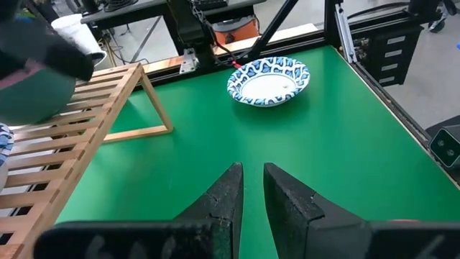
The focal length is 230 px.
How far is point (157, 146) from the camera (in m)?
0.504
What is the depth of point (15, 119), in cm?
31.1
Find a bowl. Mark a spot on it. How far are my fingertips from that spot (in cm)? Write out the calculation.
Where the fingertips would meet: at (253, 172), depth ≈ 11.0 cm
Bowl: at (267, 82), depth ≈ 57.3 cm
Forward = object depth - fingertip depth = 57.3 - 11.0 = 46.3 cm
Right of the fingertips ≈ 7.8 cm
Down from the fingertips ≈ -14.1 cm
Straight-line distance = √(forward² + right² + down²) = √(46.3² + 7.8² + (-14.1)²) = 49.0 cm
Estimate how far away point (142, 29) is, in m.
3.847
